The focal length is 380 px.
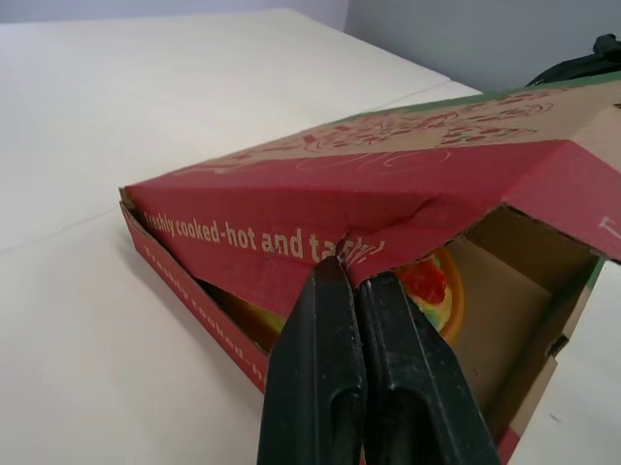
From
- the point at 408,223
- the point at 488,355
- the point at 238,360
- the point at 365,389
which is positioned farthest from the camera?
the point at 488,355

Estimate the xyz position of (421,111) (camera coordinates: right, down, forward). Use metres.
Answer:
(0.055, -0.061, 0.194)

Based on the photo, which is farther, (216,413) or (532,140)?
(216,413)

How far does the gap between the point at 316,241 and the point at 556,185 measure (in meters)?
0.06

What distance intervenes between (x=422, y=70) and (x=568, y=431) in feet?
2.04

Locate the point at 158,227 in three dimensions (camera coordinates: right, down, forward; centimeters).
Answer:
(-8.1, -0.2, 19.9)

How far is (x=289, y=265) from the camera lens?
4.87 inches

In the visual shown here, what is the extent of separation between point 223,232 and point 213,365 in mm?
81

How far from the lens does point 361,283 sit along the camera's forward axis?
0.08 m

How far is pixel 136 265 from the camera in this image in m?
0.23

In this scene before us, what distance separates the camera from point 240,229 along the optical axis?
0.14 meters

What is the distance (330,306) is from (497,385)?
18.5 cm

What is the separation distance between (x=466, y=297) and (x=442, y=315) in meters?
0.05

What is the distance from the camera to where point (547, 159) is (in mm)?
75

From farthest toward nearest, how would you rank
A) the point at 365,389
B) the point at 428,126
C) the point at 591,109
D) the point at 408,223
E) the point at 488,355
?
the point at 488,355 > the point at 428,126 > the point at 591,109 > the point at 408,223 > the point at 365,389

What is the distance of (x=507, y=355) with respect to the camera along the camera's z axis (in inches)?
8.93

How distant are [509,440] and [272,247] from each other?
115 mm

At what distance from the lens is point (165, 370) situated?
7.28 inches

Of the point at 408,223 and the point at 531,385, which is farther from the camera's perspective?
the point at 531,385

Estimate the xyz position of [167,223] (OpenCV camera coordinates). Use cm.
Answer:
(-7.2, -0.4, 18.9)

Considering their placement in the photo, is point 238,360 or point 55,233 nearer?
point 238,360

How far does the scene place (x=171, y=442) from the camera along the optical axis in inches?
6.40

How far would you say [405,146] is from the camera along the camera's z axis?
126mm
